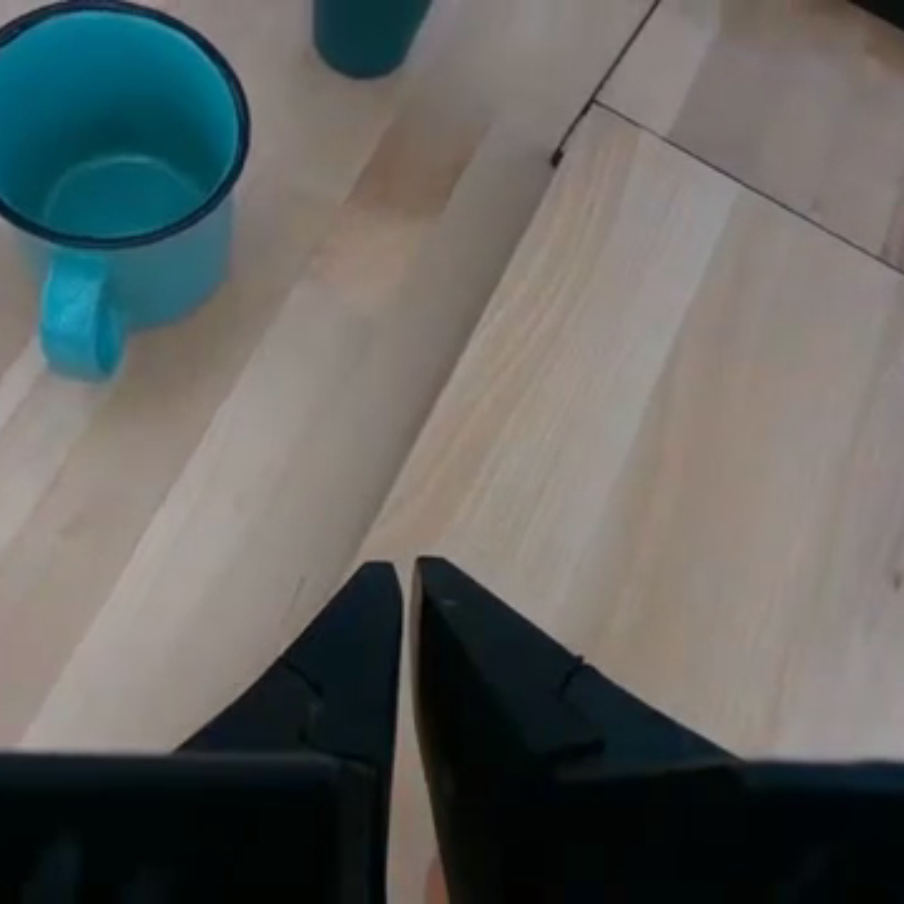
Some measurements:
If a marble started at the handle at (81, 327) and rolled straight toward the left edge of the photo, would it cross the photo's centre line? Answer: No.
If the gripper moved sideways into the handle at (81, 327), which side of the gripper, right or left, would trail behind the contact, as the camera sees it? Answer: Right.
